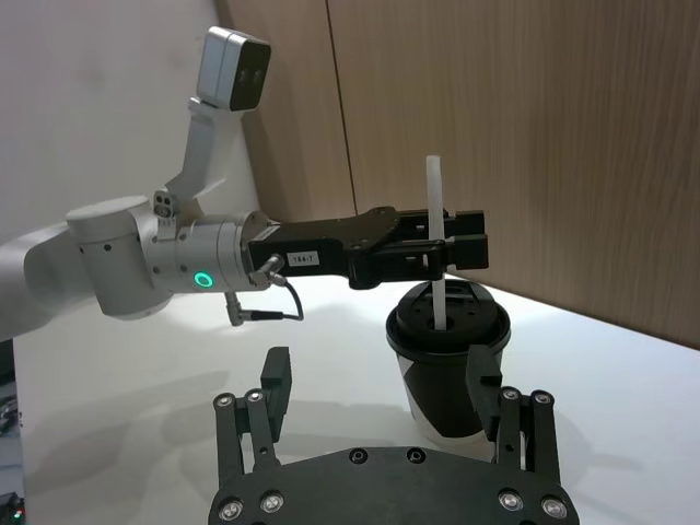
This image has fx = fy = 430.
As the crow flies, the lid at x=470, y=321 to point x=544, y=252 is 0.253 m.
The distance separating point x=229, y=419 and point x=319, y=389 is roughly 0.286 m.
A straight line from point x=186, y=288 to point x=174, y=154 would be 0.644 m long.
The camera sees point x=174, y=154 at a depth of 0.858 m.
The camera is separated from the lid at x=470, y=321 by 0.273 m.
The range from the camera to point x=544, y=252 is 0.479 m.
The camera sees point x=186, y=288 at a depth of 0.307 m.
Of point x=392, y=27 and point x=229, y=419, the one farther from the camera is point x=392, y=27.
